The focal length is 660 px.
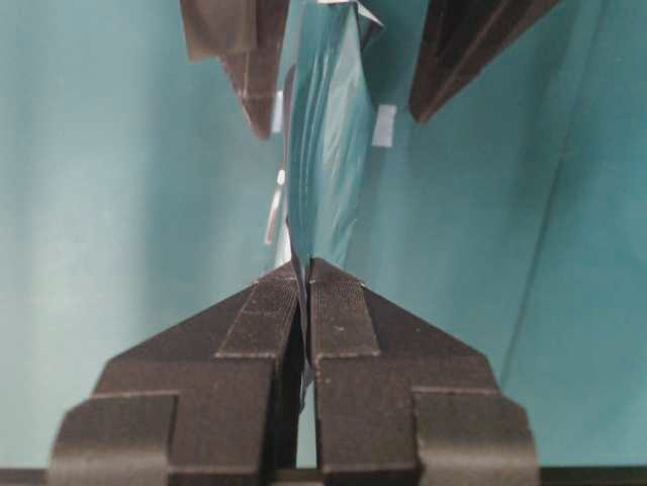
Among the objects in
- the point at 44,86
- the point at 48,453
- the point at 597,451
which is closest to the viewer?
the point at 44,86

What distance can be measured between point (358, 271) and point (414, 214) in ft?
0.125

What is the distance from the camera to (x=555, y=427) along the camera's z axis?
1.209ft

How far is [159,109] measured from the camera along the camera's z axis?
26.8 cm

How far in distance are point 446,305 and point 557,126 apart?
99mm

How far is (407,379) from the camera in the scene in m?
0.083

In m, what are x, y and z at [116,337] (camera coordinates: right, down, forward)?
(-0.095, 0.040, 0.308)

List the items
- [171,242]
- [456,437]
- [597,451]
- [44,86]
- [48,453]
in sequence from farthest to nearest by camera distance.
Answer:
[597,451], [48,453], [171,242], [44,86], [456,437]

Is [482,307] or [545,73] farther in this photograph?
[482,307]

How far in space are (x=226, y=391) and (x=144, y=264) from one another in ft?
0.733

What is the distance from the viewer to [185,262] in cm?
29.7

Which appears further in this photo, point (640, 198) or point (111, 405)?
point (640, 198)

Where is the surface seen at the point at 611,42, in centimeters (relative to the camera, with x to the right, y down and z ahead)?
(12.6, -9.1, 28.3)

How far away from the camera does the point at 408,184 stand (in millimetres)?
297

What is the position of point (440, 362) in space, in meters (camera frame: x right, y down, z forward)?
(0.016, 0.015, 0.088)

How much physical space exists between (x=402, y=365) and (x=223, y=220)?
213 mm

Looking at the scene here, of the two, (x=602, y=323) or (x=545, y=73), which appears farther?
(x=602, y=323)

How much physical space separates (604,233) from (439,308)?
0.290 ft

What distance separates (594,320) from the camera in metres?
0.343

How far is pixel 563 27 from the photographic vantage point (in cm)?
27.8

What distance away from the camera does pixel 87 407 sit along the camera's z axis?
0.260 feet

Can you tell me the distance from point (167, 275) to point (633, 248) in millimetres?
228

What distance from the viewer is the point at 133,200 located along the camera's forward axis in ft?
0.924
